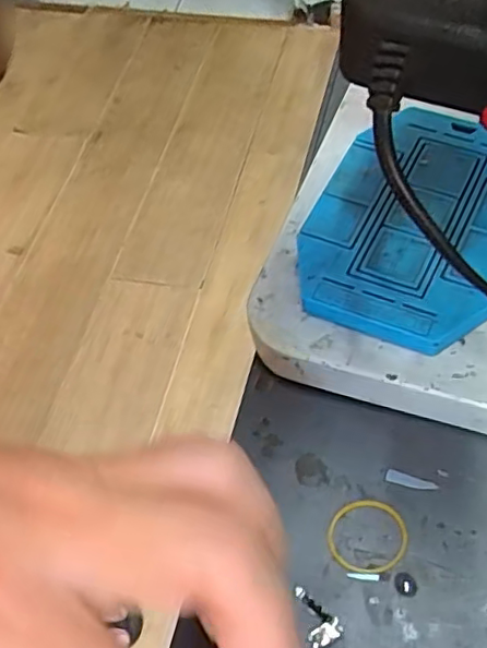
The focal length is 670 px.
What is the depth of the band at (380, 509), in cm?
24.8
